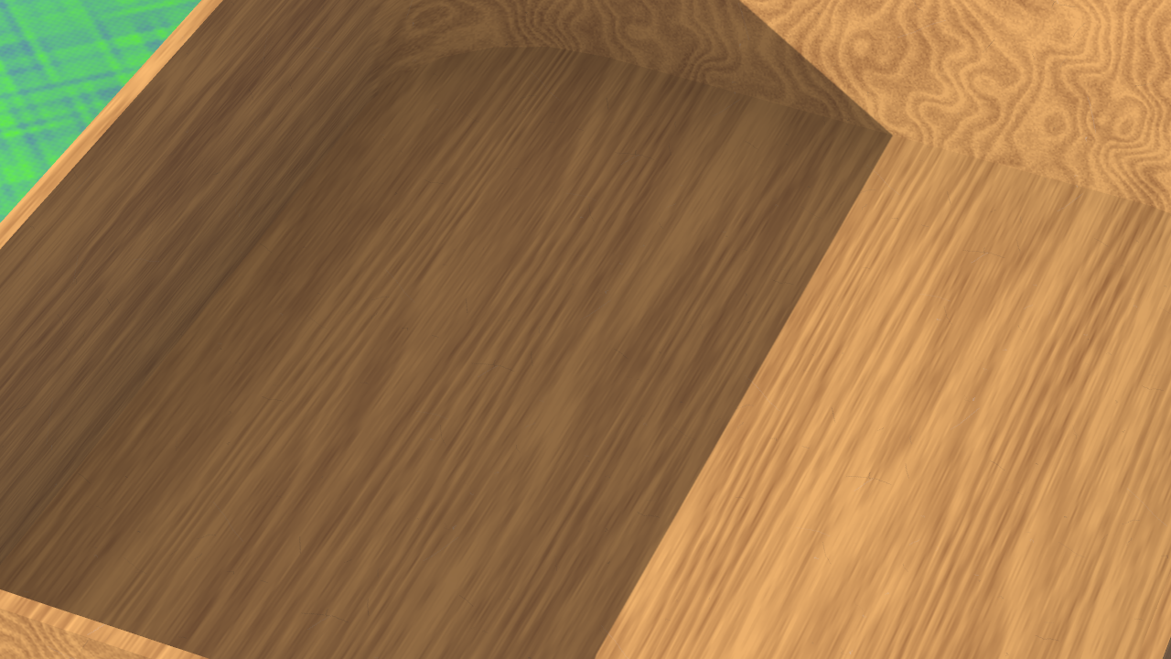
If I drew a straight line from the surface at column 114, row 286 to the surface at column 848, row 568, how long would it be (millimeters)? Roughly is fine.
Approximately 128 mm.

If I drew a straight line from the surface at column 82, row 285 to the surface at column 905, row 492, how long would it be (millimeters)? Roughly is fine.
Approximately 140 mm.

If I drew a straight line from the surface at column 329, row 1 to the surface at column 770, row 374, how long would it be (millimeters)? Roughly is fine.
Approximately 105 mm.

